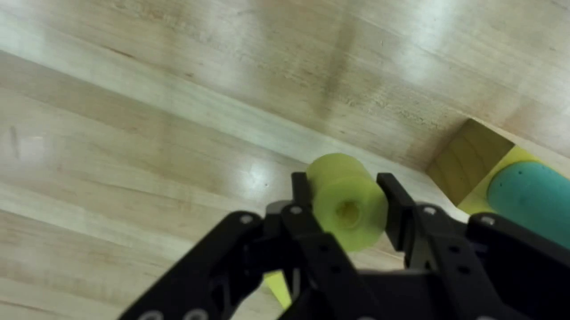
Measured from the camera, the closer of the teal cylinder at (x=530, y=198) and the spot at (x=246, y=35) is the teal cylinder at (x=530, y=198).
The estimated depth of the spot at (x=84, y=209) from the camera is 26.0 centimetres.
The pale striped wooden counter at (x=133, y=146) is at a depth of 23.7 centimetres.
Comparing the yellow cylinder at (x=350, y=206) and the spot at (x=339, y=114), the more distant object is the spot at (x=339, y=114).
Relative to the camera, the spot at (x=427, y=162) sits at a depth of 24.5 centimetres.
